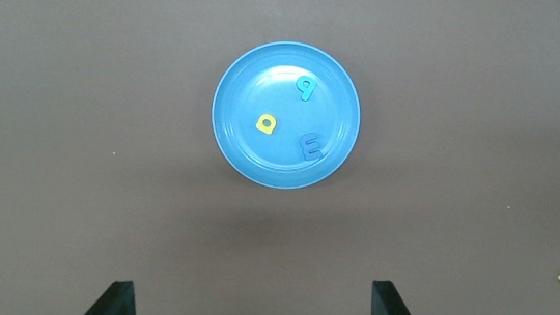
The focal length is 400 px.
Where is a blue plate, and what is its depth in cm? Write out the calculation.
Pixel: (287, 103)
Edges: (212, 115), (359, 115)
Size in pixels = 359 - 212 = 147 px
True size ≈ 19.9 cm
Depth = focal length · true size / size in pixels = 400 · 19.9 / 147 = 54.1 cm
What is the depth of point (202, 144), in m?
0.571
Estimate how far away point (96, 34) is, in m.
0.551
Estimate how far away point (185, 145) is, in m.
0.572
